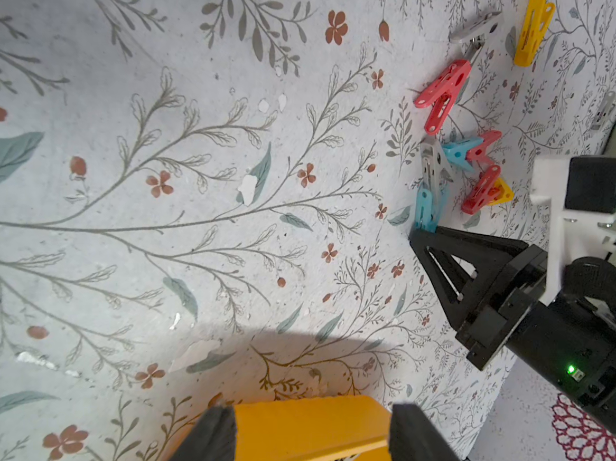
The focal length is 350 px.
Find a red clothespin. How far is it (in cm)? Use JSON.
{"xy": [485, 192], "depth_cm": 35.0}
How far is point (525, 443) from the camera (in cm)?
71.5
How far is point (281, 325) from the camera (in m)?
0.248
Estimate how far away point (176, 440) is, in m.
0.222
